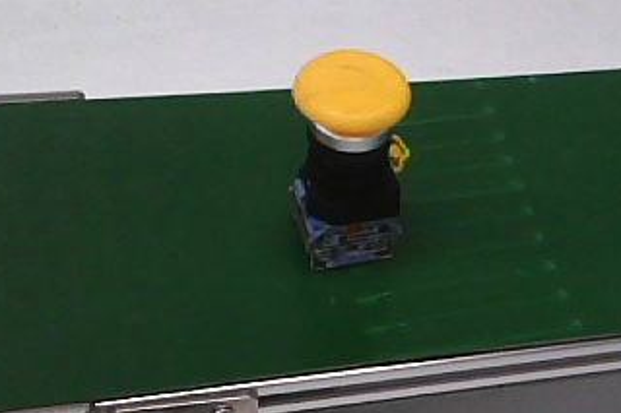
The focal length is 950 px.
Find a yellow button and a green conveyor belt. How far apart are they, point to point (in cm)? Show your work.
Yellow button: at (348, 90), depth ≈ 30.5 cm
Green conveyor belt: at (72, 253), depth ≈ 34.8 cm
Offset across the image ≈ 11.4 cm
Depth offset = 34.8 − 30.5 = 4.3 cm
Total distance = √(offset across the image² + depth offset²) = √(11.4² + 4.3²) = 12.2 cm
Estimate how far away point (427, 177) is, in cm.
39.1
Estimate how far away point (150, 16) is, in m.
0.542
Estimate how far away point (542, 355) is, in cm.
34.6
